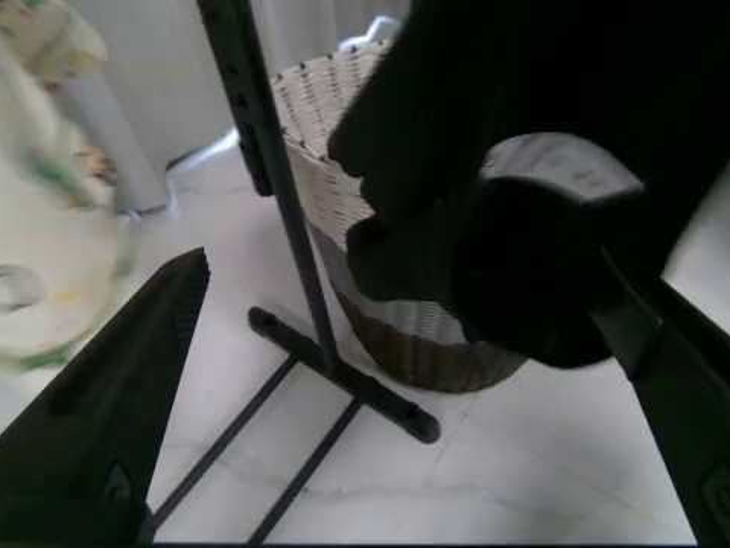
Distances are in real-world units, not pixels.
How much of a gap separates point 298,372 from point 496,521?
0.380 metres

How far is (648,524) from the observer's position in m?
0.677

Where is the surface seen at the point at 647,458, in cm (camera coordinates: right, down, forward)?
(41.8, 27.4, 72.9)

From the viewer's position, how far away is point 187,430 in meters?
0.789

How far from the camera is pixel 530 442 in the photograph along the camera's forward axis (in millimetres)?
755

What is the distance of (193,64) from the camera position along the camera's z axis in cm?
113.0

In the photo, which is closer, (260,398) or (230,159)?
(260,398)

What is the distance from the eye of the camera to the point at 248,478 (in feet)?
2.422

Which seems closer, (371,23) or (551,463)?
(551,463)

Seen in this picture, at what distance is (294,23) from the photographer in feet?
4.226

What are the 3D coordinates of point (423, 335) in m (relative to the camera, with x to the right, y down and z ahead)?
(0.081, 0.087, 0.692)

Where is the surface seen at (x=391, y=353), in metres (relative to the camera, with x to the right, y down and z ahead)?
(0.042, 0.127, 0.783)

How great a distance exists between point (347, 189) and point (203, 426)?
501 mm

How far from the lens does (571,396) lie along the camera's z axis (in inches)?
31.32

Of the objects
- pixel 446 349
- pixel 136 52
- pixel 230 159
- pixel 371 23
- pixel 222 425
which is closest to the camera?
pixel 446 349

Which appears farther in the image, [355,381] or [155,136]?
[155,136]

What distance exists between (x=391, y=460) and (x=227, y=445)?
0.848 ft

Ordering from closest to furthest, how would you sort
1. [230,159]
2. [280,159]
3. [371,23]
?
[280,159] < [230,159] < [371,23]

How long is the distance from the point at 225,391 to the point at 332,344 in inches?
8.38

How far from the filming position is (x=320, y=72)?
670mm

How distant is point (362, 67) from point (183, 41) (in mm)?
604

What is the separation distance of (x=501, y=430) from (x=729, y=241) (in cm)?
62.9

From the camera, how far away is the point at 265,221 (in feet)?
3.498
